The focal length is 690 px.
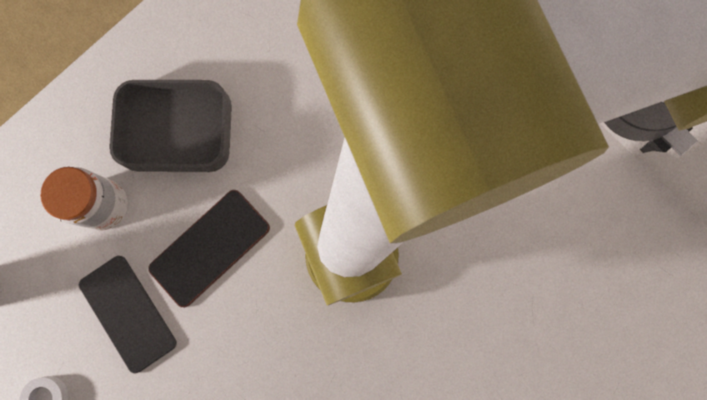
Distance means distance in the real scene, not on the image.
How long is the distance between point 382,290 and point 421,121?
25.44 inches

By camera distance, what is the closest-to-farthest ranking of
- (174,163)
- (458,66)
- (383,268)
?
1. (458,66)
2. (383,268)
3. (174,163)

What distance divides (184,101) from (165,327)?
12.03 inches

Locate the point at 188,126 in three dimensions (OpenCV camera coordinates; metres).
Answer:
(-0.224, -0.100, 0.939)

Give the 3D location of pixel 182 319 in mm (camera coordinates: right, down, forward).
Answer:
(-225, 157, 904)

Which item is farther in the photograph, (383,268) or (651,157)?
(651,157)

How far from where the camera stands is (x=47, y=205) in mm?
820

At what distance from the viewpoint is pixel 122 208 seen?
907 millimetres

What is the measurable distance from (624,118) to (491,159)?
1.127 feet

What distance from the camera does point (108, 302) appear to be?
0.90m

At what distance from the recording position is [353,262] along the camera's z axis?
0.60 metres

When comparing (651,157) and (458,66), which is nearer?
(458,66)

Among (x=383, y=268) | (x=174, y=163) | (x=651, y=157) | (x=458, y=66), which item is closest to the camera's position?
(x=458, y=66)

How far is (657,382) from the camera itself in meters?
0.87

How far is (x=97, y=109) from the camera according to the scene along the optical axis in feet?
3.12

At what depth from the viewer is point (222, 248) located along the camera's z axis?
0.91 metres

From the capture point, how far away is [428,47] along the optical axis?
0.23 m

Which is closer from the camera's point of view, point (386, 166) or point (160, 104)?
point (386, 166)

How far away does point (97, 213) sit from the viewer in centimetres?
84.7

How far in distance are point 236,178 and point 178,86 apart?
14.7 centimetres

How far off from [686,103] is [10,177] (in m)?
0.87

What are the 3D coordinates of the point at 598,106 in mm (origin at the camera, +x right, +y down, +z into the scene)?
(102, -39, 286)

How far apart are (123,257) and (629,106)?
75.0 centimetres
